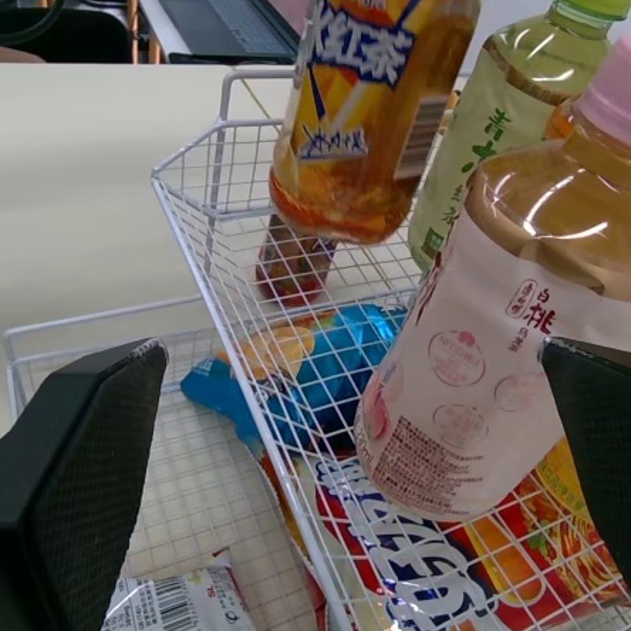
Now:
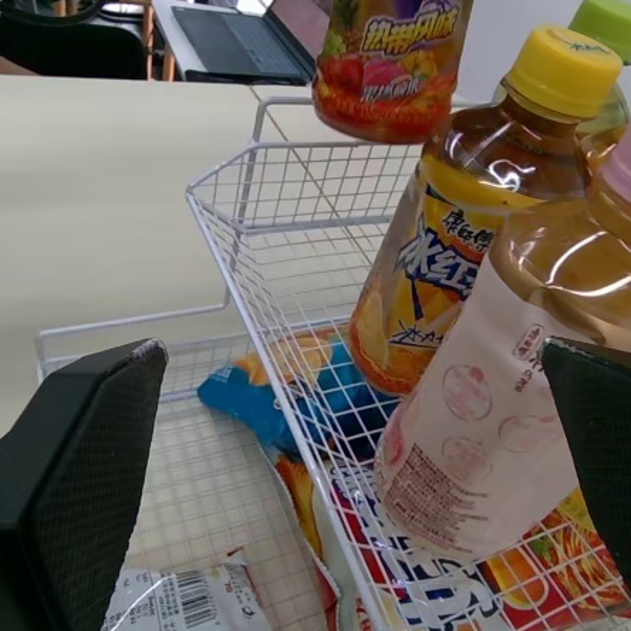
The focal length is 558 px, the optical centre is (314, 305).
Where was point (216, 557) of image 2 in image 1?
[202, 558]
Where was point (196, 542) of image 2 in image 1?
[180, 543]
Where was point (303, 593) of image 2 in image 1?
[292, 591]
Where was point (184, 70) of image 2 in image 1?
[167, 53]
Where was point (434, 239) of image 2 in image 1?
moved
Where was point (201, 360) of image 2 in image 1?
[181, 353]
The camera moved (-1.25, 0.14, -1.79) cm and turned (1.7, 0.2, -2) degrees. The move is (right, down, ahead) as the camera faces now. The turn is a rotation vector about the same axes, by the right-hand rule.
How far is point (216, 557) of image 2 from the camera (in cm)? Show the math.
In image 1: (202, 558)
Lens distortion: small
With the camera's turn undone = (202, 558) rotated by (-1.7, -0.2, 2) degrees = (189, 574)
Disparity in x = 189 - 216 = -27 px
Pixels from centre = 189 - 314 = -125 px
Depth = (focal length * move right - pixels from centre * move ahead) / disparity = (558 * (-1.25) - (-125) * (-1.79)) / (-27) = (-697.5 - 223.75) / (-27) = -921.25 / (-27) = 34.1 cm
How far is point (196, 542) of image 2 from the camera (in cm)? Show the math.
In image 1: (180, 543)
Lens distortion: small
With the camera's turn undone = (180, 543) rotated by (-1.7, -0.2, 2) degrees = (168, 558)
Disparity in x = 168 - 196 = -28 px
Pixels from centre = 168 - 314 = -146 px
Depth = (focal length * move right - pixels from centre * move ahead) / disparity = (558 * (-1.25) - (-146) * (-1.79)) / (-28) = (-697.5 - 261.34) / (-28) = -958.84 / (-28) = 34.2 cm
